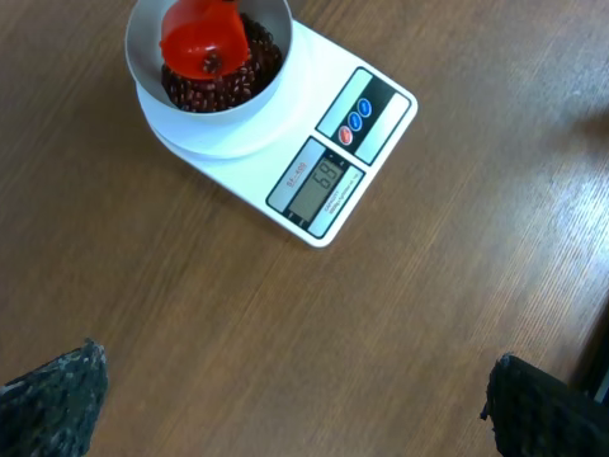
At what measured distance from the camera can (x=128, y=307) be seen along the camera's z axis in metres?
0.348

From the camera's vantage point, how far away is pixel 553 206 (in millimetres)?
344

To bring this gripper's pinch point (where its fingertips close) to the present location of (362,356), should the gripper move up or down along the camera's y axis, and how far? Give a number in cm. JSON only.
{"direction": "down", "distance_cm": 6.9}

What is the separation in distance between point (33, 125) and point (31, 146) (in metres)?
0.021

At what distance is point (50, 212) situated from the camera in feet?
1.196

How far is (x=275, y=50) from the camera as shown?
1.068ft

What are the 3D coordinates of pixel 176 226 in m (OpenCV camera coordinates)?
(-0.110, -0.002, 0.356)

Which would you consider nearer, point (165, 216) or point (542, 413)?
point (542, 413)

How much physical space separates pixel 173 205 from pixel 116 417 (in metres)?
0.181

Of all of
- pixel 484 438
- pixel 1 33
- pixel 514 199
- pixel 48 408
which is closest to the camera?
pixel 48 408

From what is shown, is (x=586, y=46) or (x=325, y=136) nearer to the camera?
(x=325, y=136)

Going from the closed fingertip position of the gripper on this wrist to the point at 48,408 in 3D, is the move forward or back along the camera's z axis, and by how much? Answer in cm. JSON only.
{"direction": "back", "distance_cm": 2.1}

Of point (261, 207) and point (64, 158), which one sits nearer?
point (261, 207)

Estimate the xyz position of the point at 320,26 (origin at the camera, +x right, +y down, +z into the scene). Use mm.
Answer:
(15, -187, 379)

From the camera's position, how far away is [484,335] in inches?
13.02

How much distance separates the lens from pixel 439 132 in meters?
0.358

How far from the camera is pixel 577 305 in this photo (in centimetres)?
33.1

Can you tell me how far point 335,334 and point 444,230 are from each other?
12.5 cm

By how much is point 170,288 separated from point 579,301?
0.336 metres

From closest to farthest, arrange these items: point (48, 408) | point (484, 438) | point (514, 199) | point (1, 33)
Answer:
point (48, 408), point (484, 438), point (514, 199), point (1, 33)

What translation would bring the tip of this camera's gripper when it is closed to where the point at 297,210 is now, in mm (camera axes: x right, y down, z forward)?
(-5, -49, 239)

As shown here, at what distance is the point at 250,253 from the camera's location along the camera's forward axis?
35.0 centimetres

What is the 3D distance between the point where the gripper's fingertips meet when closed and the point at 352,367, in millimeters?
252

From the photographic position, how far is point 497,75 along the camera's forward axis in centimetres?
36.4

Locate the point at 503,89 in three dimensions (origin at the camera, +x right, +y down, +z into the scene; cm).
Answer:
(17.5, -12.3, 36.2)

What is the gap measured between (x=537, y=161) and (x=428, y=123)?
9.8 centimetres

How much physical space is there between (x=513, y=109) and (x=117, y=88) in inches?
14.08
